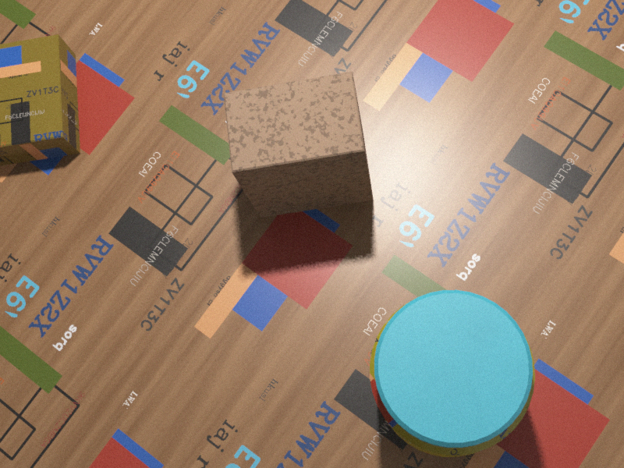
Query: Tell me which of the surface at x=561, y=145 and the jar at x=452, y=373 is more distant from the lens. Reply in plain English.
Result: The surface at x=561, y=145, it's more distant.
Query: distance from camera to the box at x=299, y=144, in inches? Round it. Reply in plain English.
Result: Roughly 18 inches from the viewpoint.
Query: Give the depth of the surface at x=107, y=460 relative to the camera. In inches, please. Round it. Reply in plain English.
Result: Around 20 inches.
Query: Guess how far the surface at x=435, y=54 is from the lens. In inches, please. Round it. Reply in plain English.
Result: Its depth is about 22 inches.
